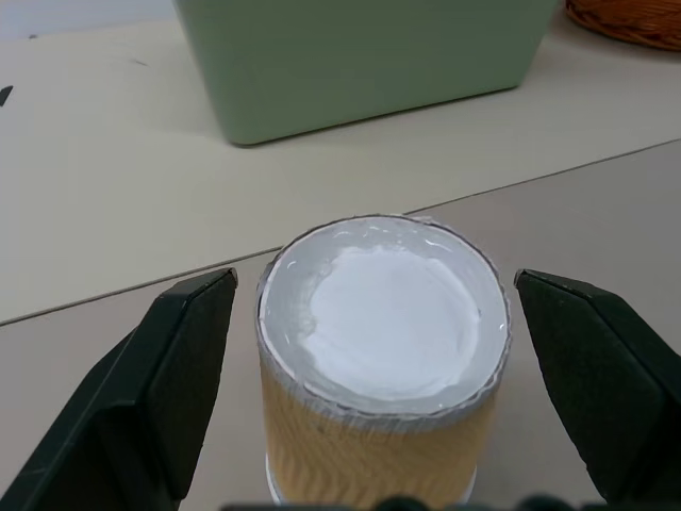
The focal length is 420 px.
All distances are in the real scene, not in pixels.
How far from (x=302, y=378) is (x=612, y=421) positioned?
0.051 meters

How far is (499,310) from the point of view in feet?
0.270

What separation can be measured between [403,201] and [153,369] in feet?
0.611

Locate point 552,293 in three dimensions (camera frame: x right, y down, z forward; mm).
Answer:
(44, 7, 86)

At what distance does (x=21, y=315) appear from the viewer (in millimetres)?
181

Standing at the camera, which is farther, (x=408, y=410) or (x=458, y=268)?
(x=458, y=268)

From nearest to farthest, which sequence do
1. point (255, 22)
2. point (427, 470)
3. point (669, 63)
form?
point (427, 470) → point (255, 22) → point (669, 63)

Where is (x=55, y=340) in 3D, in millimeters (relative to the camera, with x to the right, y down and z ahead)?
(-117, 34, 171)

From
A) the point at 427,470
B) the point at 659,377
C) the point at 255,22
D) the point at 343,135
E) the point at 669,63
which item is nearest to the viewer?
the point at 659,377

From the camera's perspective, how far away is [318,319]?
0.270 ft

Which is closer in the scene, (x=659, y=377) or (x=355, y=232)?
(x=659, y=377)

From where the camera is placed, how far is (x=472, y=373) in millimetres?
73

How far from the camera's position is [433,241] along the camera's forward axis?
94 millimetres

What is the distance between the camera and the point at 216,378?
0.294 ft

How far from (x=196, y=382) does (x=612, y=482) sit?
0.071 metres

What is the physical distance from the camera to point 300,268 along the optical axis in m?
0.091

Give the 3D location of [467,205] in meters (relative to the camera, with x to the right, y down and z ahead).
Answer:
(0.069, -0.028, 0.226)

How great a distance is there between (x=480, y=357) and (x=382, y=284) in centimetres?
2.4

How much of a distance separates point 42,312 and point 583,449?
205 millimetres

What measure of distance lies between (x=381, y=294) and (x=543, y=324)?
3.6cm

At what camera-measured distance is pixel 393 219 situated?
3.89 inches

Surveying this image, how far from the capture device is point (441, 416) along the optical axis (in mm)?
68

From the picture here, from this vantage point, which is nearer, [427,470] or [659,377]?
[659,377]
